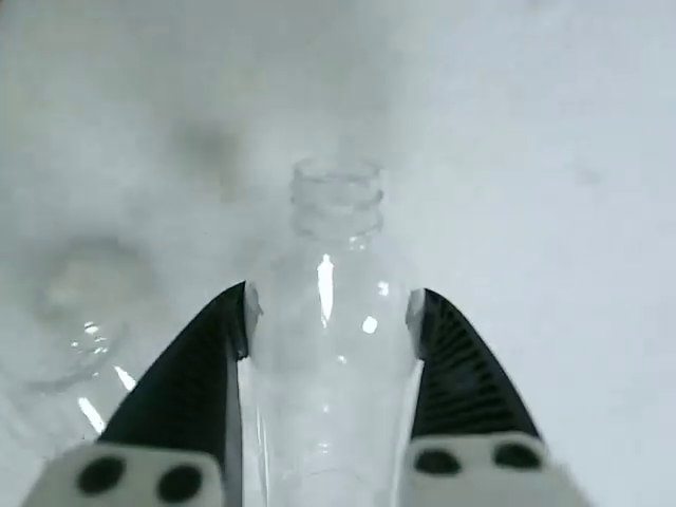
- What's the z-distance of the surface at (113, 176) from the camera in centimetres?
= 15.1
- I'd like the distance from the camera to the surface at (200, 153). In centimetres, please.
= 15.0
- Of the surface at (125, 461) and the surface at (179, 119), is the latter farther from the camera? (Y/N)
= Y
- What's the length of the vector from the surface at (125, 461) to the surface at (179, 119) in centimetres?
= 10.3
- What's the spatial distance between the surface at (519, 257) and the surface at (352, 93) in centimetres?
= 8.6
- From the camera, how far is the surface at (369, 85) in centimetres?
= 14.8
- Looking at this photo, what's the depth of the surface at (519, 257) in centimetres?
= 17.8
